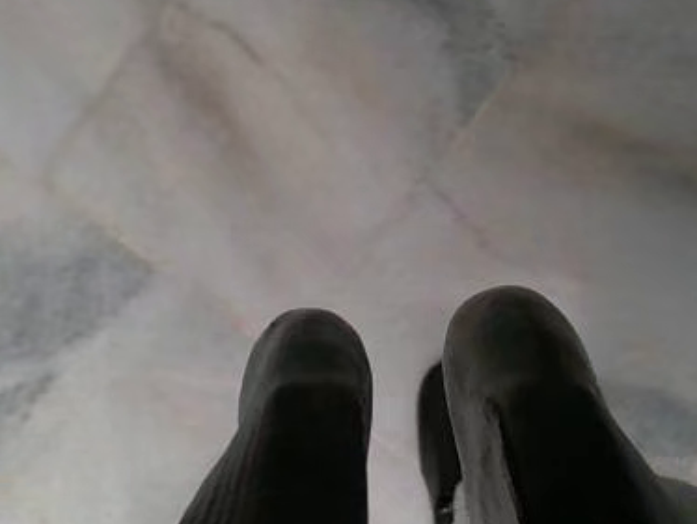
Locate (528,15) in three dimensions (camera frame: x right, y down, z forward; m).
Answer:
(0.147, -0.200, 0.629)

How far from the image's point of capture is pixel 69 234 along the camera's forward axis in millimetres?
666

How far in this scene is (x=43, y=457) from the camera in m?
0.659

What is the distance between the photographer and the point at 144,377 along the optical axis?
0.652 metres

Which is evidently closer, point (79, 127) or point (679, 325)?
point (679, 325)

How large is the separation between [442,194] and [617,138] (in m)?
0.147

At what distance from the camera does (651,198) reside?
610 millimetres

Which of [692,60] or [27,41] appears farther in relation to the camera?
[27,41]

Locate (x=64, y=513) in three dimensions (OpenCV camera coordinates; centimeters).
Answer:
(-24.9, 22.1, 65.4)

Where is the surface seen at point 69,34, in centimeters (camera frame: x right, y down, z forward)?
(-24.3, -19.8, 67.6)

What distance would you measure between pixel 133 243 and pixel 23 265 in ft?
0.337

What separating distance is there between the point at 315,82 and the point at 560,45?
20.2 centimetres

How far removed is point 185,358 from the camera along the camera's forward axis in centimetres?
64.8

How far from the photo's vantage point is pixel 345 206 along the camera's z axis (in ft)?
2.095

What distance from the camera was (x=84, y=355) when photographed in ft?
2.161

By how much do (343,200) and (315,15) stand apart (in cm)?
15.7

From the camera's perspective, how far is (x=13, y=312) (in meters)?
0.668

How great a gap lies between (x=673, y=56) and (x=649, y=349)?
23.6 cm

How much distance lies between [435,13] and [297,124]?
0.145 metres

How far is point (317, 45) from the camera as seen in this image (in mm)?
649
